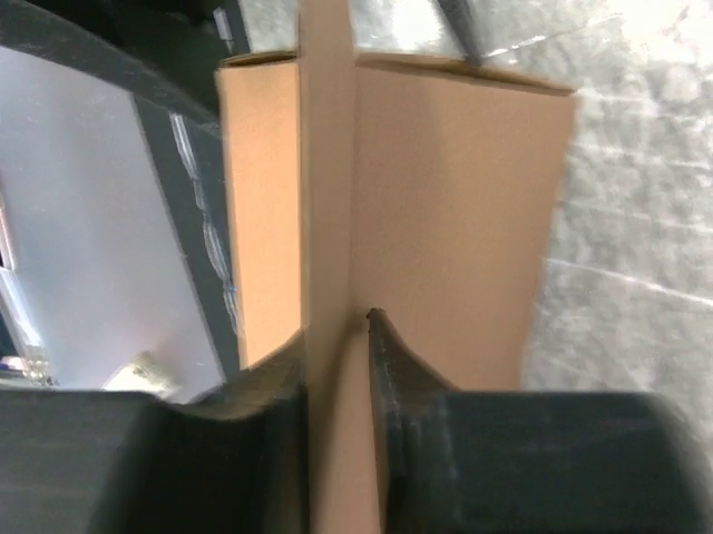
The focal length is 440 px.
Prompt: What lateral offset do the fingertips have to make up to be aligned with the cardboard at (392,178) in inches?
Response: right: 0.6

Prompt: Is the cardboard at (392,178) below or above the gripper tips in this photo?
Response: above

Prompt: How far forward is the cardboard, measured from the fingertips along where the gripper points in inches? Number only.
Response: 1.2

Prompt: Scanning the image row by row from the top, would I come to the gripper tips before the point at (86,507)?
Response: yes

